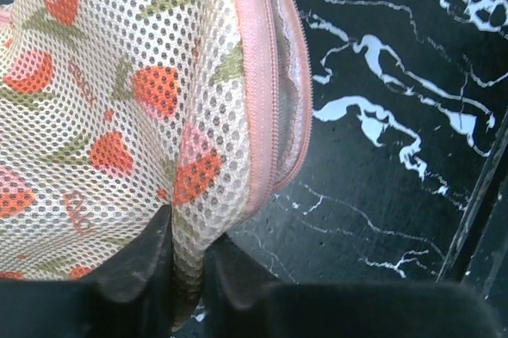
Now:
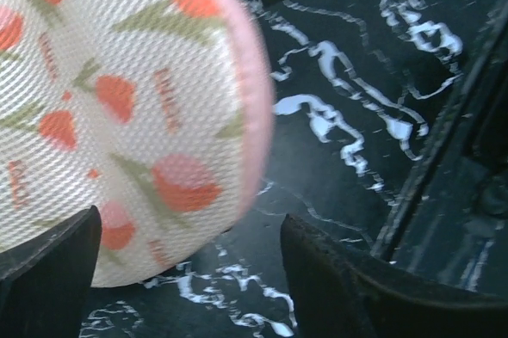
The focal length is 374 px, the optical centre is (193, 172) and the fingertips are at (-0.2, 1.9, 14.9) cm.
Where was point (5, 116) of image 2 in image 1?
[52, 152]
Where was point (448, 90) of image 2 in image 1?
out of view
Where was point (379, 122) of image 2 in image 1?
[439, 117]
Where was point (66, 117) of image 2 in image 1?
[114, 138]
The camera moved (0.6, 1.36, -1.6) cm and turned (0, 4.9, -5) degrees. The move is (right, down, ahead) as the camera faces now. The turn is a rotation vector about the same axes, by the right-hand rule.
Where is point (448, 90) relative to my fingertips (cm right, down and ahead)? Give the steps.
In image 1: out of view, so can't triangulate
Estimated depth ≈ 27.6 cm
Right of the camera ≈ 19.1 cm
Down from the camera ≈ -6.2 cm
From the fingertips = (right, down, depth) - fingertips = (19.1, -6.2, 27.6) - (-0.2, 1.9, 14.9) = (19.3, -8.1, 12.7) cm
If I closed now, would that point be between the fingertips? no
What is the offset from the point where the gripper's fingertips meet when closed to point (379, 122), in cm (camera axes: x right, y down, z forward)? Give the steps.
In image 1: (439, 117)
Lens distortion: small, but there's too little parallax to triangulate reliably
Estimated depth ≈ 26.4 cm
Right of the camera ≈ 13.3 cm
Down from the camera ≈ -3.6 cm
From the fingertips = (right, down, depth) - fingertips = (13.3, -3.6, 26.4) - (-0.2, 1.9, 14.9) = (13.5, -5.5, 11.5) cm
If I closed now, would that point be between the fingertips? no
